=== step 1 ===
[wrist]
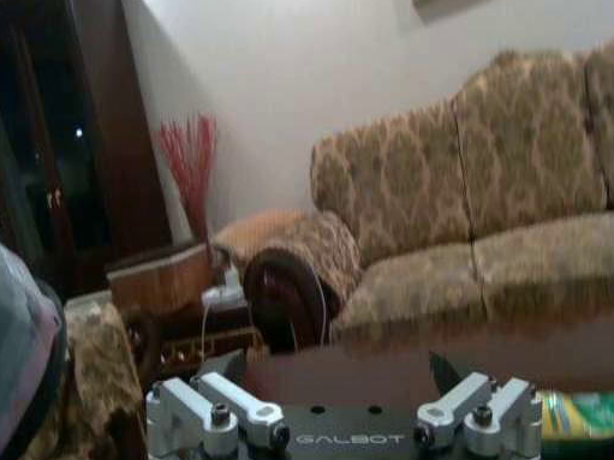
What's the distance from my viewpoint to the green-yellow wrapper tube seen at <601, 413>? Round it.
Roughly 0.5 metres.
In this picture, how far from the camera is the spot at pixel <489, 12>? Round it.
Around 1.9 metres.
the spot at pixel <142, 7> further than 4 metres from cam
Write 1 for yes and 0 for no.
0
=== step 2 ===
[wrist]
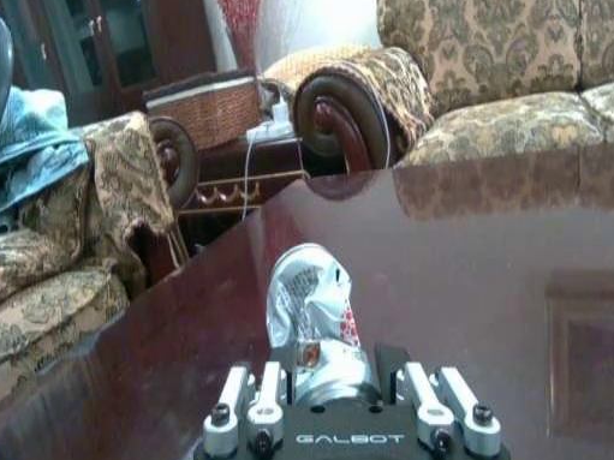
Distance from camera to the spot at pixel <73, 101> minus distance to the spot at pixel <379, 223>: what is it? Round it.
2.1 metres farther.
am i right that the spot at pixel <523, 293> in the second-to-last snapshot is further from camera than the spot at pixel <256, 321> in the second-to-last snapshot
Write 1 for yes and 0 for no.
0
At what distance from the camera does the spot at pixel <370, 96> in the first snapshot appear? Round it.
2.2 metres from the camera.
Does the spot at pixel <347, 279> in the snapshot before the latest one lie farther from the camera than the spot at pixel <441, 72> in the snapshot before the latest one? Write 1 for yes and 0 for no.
0
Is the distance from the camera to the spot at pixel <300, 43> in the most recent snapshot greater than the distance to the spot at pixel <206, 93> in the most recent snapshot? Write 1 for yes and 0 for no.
1
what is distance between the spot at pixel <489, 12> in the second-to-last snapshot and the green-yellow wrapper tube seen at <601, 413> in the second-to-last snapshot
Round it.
About 1.9 metres, straight-line.
